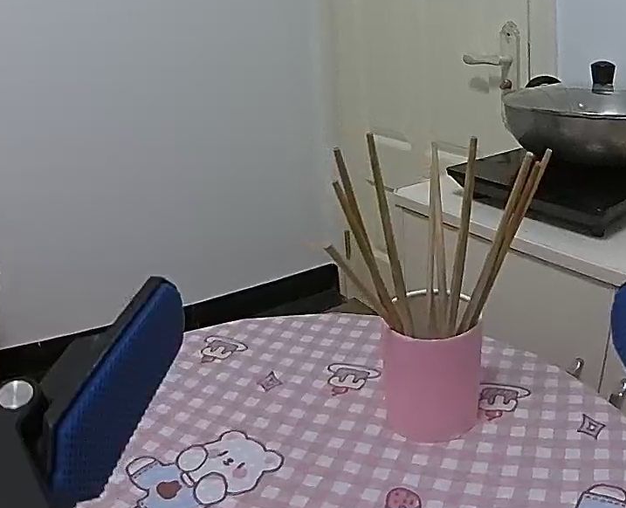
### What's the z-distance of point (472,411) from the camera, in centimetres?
Its depth is about 43.2 centimetres.

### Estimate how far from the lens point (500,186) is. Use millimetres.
I'd estimate 699 millimetres.

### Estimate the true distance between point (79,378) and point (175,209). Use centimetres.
About 175.3 centimetres.

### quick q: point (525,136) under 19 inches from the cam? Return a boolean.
False

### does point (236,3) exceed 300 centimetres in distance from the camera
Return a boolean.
False

